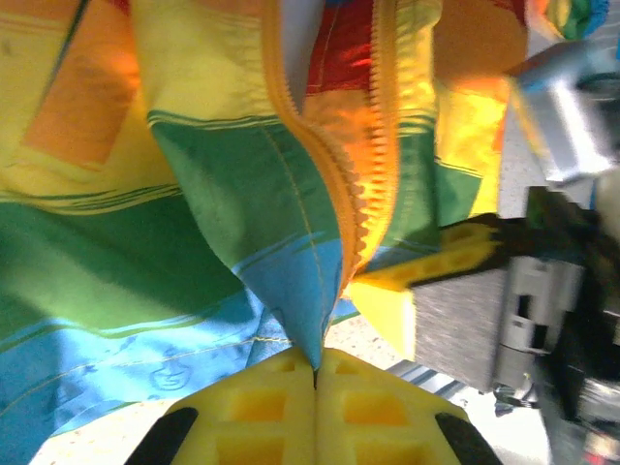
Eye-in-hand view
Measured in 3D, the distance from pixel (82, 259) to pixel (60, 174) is 3.1 cm.
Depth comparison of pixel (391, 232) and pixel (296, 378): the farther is pixel (391, 232).
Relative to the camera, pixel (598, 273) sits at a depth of 12.7 cm.
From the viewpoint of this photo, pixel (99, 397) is 14.9 cm away.
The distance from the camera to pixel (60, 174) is 13.2 cm.
